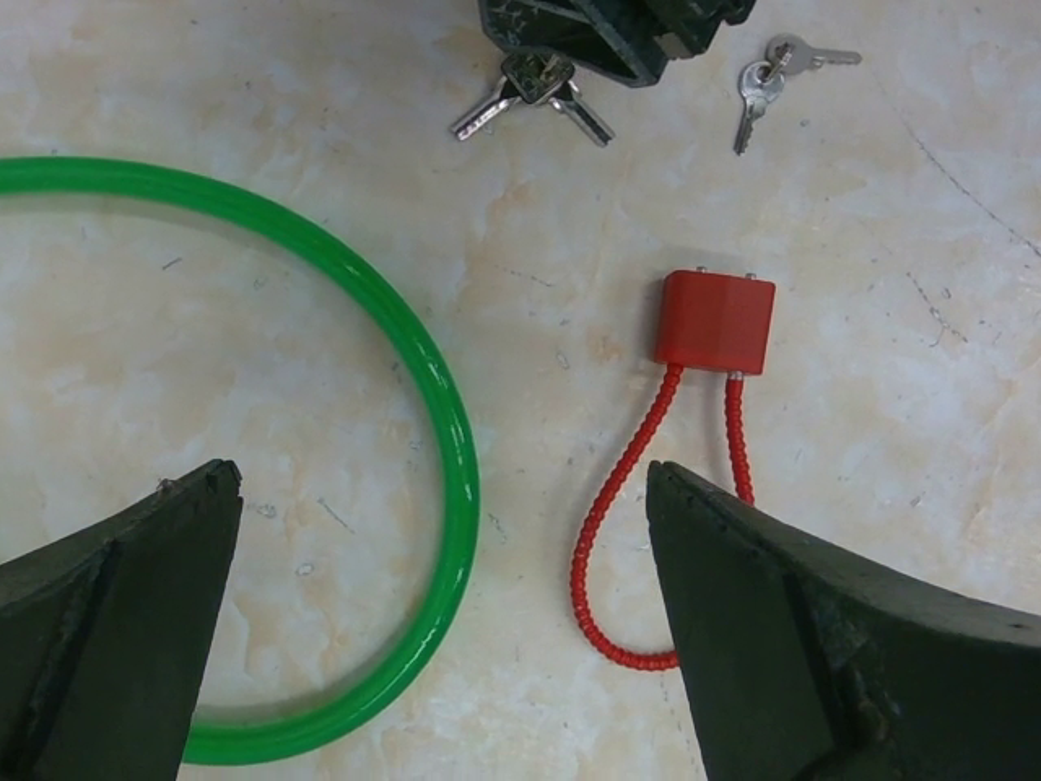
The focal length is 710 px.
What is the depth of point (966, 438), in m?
0.246
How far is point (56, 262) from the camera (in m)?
0.242
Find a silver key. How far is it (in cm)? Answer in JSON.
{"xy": [810, 57], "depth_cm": 24.1}
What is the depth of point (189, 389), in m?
0.244
